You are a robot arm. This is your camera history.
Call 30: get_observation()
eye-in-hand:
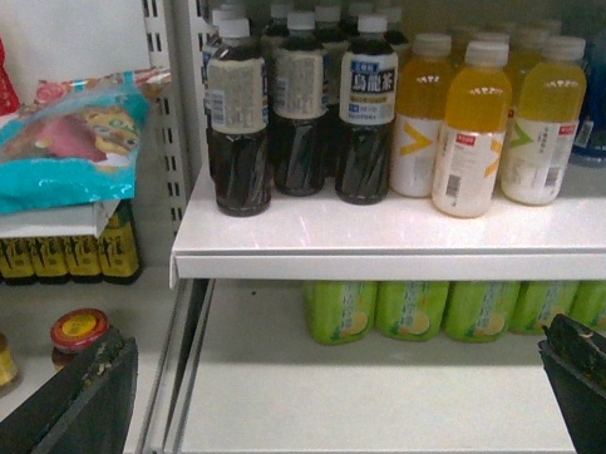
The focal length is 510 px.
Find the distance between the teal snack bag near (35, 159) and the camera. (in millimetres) 478 millimetres
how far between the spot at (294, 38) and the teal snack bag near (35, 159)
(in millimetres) 291 millimetres
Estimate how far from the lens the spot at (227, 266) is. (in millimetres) 526 millimetres
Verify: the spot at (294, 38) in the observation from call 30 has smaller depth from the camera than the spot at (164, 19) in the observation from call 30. yep
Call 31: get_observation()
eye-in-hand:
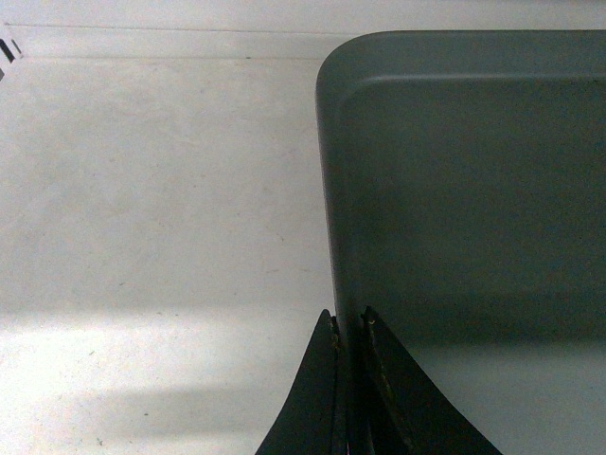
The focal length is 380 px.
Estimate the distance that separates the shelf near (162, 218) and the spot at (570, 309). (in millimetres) 195 millimetres
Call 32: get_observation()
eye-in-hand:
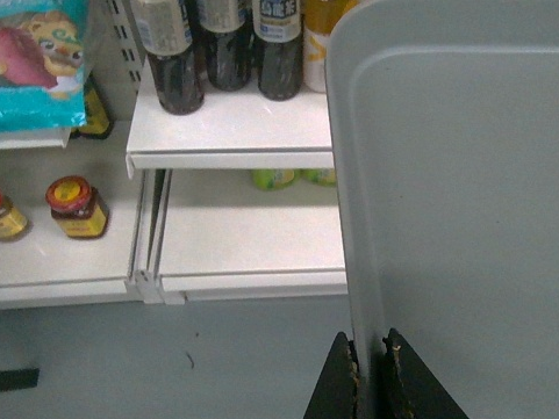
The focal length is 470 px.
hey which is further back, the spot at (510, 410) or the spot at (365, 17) the spot at (365, 17)
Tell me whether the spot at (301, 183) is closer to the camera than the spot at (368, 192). nope
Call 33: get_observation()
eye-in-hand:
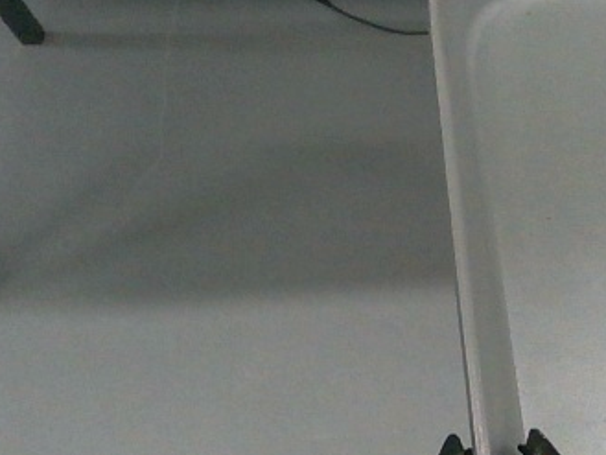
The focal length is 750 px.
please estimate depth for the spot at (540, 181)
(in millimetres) 129 millimetres
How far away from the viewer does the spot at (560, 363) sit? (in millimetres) 107 millimetres
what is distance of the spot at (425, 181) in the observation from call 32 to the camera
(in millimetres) 125 millimetres
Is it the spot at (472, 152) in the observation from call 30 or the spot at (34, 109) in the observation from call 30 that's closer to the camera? the spot at (472, 152) in the observation from call 30
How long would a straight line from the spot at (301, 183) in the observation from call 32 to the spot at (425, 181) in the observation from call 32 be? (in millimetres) 824 millimetres
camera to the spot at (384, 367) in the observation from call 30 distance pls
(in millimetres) 725 millimetres
